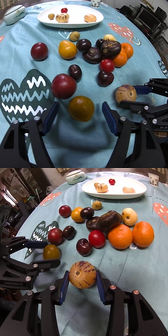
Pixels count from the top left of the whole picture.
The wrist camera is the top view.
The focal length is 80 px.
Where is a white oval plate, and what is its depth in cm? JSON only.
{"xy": [100, 19], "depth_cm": 21.8}
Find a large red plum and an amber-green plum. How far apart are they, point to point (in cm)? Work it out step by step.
Large red plum: pixel (64, 88), depth: about 10.8 cm
Amber-green plum: pixel (81, 108), depth: about 10.1 cm
Gap across the image: about 3.6 cm
Depth gap = 10.8 - 10.1 = 0.7 cm
Total distance = sqrt(gap across the image^2 + depth gap^2) = sqrt(3.6^2 + 0.7^2) = 3.7 cm
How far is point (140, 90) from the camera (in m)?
0.123
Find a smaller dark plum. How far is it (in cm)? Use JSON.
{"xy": [75, 73], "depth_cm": 13.0}
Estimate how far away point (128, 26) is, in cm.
29.7
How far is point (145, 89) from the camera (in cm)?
11.5
